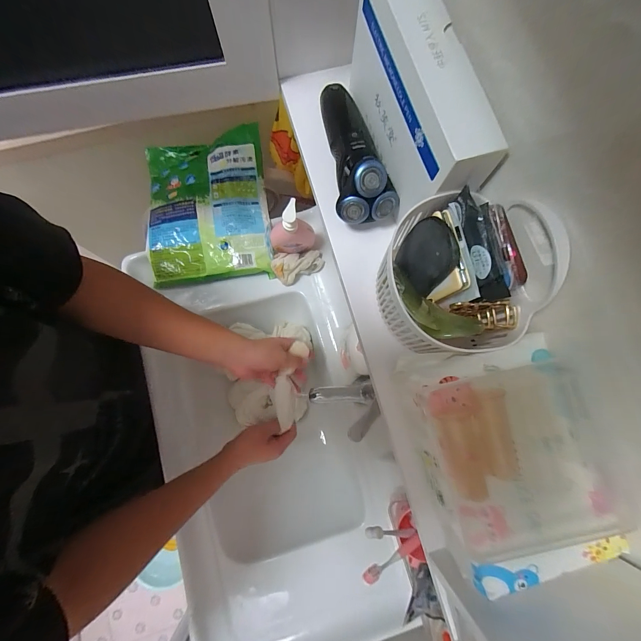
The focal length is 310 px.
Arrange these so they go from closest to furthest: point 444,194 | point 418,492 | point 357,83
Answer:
point 444,194, point 418,492, point 357,83

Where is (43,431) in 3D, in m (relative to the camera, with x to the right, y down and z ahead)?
(-0.269, 0.108, 0.301)

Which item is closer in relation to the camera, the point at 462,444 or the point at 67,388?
the point at 462,444

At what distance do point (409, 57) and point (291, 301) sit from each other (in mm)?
503

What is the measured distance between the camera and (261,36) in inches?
11.52

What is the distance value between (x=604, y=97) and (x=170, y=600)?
193.4 centimetres

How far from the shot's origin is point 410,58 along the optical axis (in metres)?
0.219

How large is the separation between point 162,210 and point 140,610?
57.74 inches

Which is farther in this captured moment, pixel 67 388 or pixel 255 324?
pixel 255 324

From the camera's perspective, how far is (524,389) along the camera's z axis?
0.200 metres

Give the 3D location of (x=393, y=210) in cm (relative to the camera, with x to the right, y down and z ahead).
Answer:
(6.9, -10.5, 29.3)

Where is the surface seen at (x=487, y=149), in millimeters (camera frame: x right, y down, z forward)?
(108, -111, 200)

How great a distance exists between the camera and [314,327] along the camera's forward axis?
2.296 ft

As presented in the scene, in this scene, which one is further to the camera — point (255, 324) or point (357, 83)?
point (255, 324)

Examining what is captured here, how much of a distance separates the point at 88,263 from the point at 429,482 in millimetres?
461

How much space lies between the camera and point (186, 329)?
17.75 inches

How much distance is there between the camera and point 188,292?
66.0cm

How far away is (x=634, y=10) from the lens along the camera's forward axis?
43.0cm

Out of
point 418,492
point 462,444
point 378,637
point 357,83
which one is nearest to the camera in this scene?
point 462,444

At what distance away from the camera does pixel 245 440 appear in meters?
0.528

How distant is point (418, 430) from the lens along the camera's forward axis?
24.4 centimetres

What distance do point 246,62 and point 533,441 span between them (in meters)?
0.416

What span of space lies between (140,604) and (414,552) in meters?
1.300
